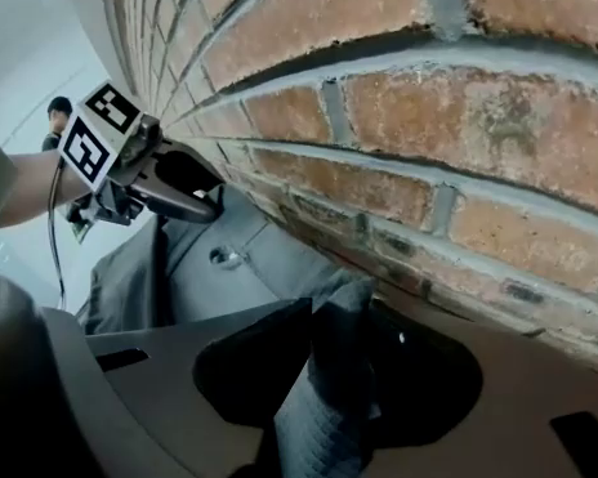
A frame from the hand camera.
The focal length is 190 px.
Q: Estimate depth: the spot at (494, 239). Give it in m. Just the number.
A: 0.077
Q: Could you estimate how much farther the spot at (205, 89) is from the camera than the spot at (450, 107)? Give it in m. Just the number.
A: 0.149
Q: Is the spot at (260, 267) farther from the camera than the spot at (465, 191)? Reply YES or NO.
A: YES.
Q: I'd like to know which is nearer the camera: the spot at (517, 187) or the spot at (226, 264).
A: spot at (517, 187)
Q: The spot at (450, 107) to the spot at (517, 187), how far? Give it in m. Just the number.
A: 0.048
